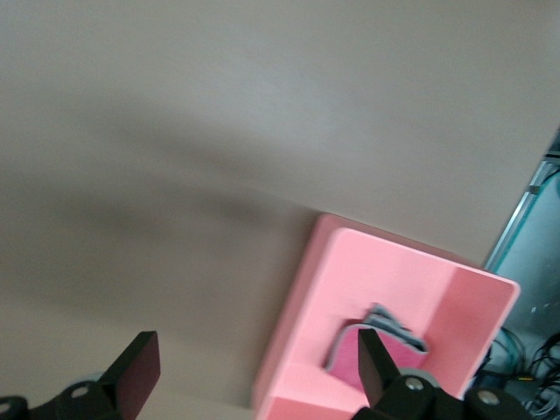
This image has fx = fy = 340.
* **front-most of the cloth at (347,359), the surface at (205,76):** The surface at (205,76).
* **depth to the surface at (424,182):** 45.4 centimetres.
* **the surface at (131,339) camera depth:** 46.8 centimetres.
* **which farther the surface at (181,83) vs the surface at (196,362):** The surface at (196,362).
* **3D dist the surface at (196,362) to the cloth at (347,359):** 22.3 centimetres.
* **distance the surface at (181,83) to the surface at (424,182):** 33.4 centimetres.
* **the surface at (52,255) depth:** 42.7 centimetres.
